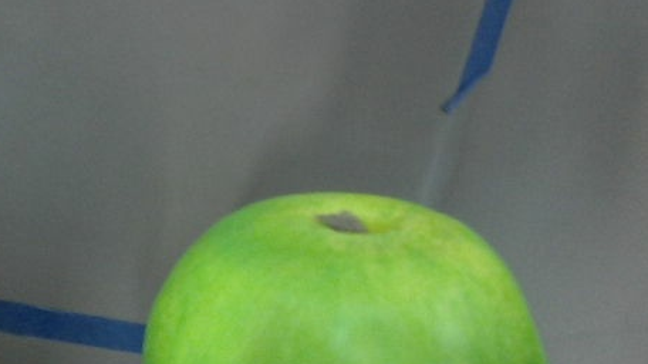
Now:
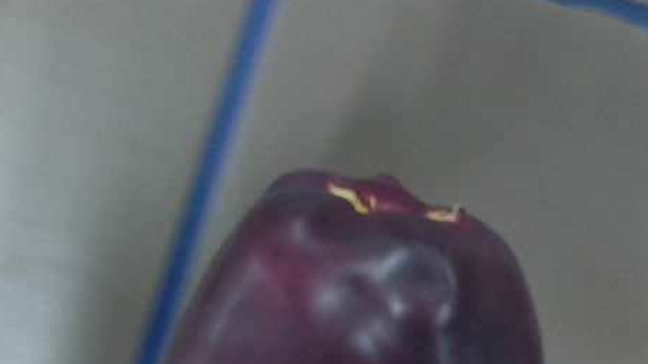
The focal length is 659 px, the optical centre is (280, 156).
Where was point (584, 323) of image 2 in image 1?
[208, 18]
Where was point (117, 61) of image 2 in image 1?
out of view
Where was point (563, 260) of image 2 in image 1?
out of view
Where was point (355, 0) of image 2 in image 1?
out of view
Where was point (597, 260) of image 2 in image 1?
out of view
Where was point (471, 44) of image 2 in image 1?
out of view
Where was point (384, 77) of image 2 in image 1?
out of view
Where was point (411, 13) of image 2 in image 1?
out of view
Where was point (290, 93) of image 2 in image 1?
out of view
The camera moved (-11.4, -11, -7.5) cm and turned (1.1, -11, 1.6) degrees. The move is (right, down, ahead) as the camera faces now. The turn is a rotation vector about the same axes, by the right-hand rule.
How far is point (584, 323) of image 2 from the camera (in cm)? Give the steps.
In image 1: (208, 18)
Lens distortion: small
With the camera's turn undone = (208, 18) rotated by (-1.1, 11, -1.6) degrees = (331, 32)
Shift in y = 32 - 323 = -291 px
Pixels from centre = 32 - 156 = -124 px
Depth = (focal length · move down - pixels from centre · move ahead) / shift = (659 · (-11) - (-124) · (-7.5)) / (-291) = (-7249 - 930) / (-291) = -8179 / (-291) = 28.1 cm
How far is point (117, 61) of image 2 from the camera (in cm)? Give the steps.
In image 1: out of view, so can't triangulate
Estimated depth ≈ 26.0 cm
